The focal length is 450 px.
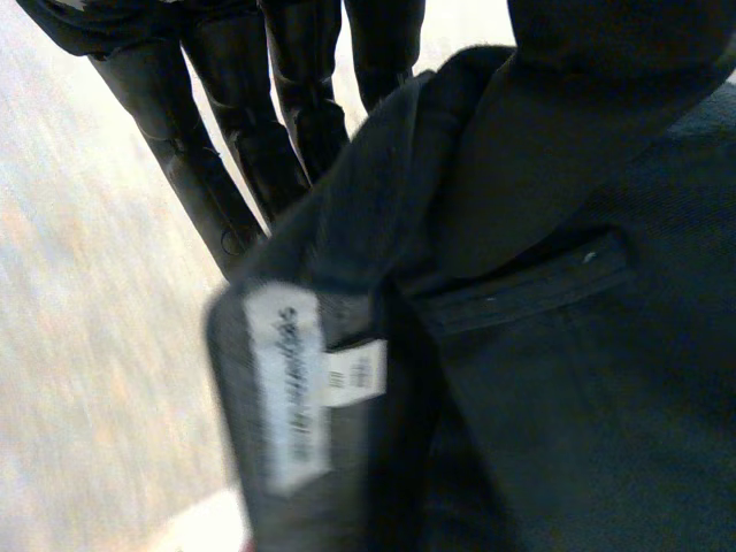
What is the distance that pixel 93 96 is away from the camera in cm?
59.1

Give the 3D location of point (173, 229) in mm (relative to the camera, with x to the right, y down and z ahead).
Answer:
(-267, -69, 614)

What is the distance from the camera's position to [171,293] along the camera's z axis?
0.609 m

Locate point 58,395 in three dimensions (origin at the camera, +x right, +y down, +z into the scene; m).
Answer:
(-0.390, 0.145, 0.561)

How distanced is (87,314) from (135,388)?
112mm

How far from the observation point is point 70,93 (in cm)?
58.2

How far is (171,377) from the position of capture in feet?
1.980

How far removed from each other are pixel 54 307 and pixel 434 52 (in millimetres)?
684

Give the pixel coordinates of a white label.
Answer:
(289, 392)

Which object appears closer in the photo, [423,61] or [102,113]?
[102,113]

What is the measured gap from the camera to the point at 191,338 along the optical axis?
61.4 centimetres

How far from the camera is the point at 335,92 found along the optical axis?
694 millimetres

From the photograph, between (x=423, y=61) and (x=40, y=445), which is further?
(x=423, y=61)

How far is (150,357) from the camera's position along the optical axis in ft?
1.957

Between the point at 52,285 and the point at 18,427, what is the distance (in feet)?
0.577

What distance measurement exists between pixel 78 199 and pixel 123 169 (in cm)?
6.7

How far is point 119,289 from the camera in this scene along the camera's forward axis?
0.589 metres
